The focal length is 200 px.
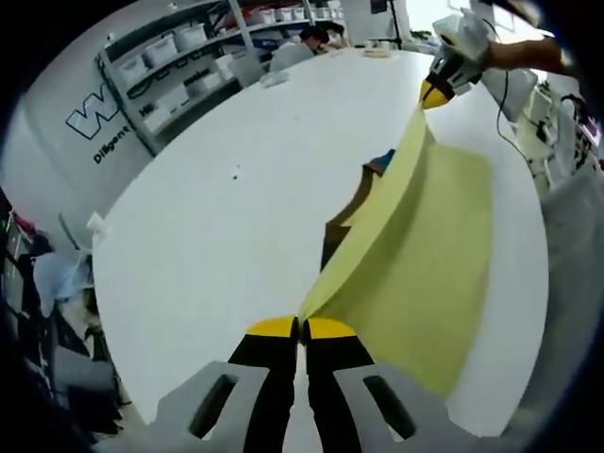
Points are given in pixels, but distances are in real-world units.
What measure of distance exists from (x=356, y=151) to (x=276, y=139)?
187 millimetres

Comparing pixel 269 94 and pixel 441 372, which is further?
pixel 269 94

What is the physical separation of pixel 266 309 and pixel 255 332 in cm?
13.2

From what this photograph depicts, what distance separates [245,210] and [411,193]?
0.792 feet

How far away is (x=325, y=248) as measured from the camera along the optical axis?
23.5cm

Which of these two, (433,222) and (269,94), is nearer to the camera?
(433,222)

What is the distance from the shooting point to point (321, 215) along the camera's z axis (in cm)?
26.7

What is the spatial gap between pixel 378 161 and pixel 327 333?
282 mm

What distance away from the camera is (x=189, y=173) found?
0.435 metres

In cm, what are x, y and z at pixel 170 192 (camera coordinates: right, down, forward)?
(-33.4, -8.1, 40.9)

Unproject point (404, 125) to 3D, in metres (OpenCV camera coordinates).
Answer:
(0.211, -0.214, 0.354)

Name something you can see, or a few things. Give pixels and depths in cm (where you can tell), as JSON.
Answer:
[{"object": "seated person", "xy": [307, 42]}, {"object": "pale yellow garment", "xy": [424, 255], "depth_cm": 18.5}, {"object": "white table", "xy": [226, 236], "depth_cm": 28.4}, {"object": "brown sheet", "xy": [359, 193], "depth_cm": 27.2}]

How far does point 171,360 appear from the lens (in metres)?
0.184

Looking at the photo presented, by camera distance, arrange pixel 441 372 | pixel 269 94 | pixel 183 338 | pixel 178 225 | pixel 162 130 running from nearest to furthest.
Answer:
pixel 441 372
pixel 183 338
pixel 178 225
pixel 269 94
pixel 162 130

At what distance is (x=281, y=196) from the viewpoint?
0.304 m

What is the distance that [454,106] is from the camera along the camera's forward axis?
0.388 metres

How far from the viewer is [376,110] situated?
41.2cm

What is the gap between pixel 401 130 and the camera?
34.5 centimetres
